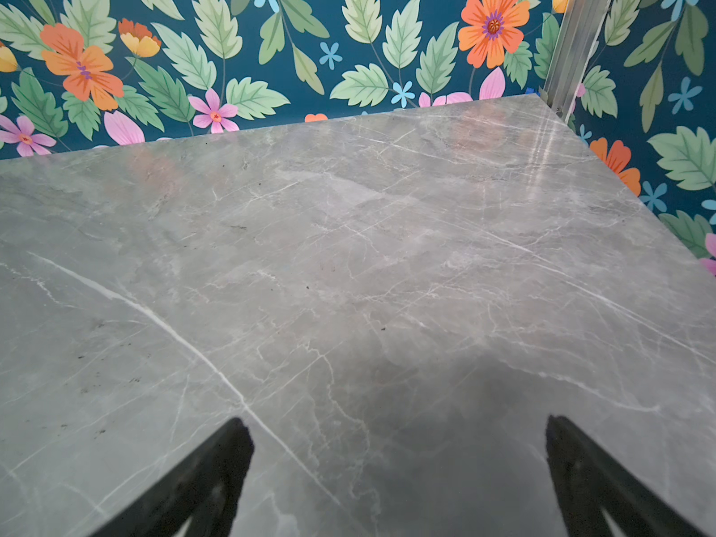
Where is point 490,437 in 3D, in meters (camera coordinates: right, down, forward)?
(0.071, 0.084, 0.154)

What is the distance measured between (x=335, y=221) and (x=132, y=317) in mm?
165

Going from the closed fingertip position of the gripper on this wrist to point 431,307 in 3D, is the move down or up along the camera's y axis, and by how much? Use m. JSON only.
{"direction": "up", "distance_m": 0.022}

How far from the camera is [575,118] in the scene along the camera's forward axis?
0.389 metres

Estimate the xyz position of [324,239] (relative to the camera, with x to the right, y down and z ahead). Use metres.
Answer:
(-0.026, -0.024, 0.263)

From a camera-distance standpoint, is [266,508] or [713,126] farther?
[713,126]

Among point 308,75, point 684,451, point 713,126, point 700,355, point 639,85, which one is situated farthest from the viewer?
point 308,75

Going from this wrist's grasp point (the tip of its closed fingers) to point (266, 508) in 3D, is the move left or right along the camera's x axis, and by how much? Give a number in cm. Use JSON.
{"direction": "left", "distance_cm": 5.4}

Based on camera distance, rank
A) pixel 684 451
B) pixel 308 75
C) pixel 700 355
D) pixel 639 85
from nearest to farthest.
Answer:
1. pixel 684 451
2. pixel 700 355
3. pixel 639 85
4. pixel 308 75

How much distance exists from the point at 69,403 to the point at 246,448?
0.573 feet

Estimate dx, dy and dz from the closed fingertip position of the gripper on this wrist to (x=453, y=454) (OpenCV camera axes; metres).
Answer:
(0.039, 0.043, 0.058)

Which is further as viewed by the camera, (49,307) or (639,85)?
(639,85)

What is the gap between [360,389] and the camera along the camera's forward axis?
18.2 cm

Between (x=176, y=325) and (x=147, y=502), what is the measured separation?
0.183 meters

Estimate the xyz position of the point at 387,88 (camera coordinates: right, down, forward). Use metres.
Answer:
(0.043, -0.231, 0.401)

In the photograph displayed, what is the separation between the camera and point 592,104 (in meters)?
0.354

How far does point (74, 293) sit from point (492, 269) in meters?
0.326

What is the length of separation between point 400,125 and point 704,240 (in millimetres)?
329

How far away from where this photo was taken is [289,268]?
250 millimetres

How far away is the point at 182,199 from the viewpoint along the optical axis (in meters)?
0.327

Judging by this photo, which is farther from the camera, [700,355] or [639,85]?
[639,85]

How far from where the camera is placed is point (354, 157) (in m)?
0.335

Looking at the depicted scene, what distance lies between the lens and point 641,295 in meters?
0.184

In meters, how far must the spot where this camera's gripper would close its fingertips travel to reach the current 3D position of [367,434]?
0.081

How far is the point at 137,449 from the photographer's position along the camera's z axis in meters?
0.185

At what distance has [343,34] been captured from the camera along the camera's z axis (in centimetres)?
36.0

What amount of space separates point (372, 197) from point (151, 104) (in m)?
0.337
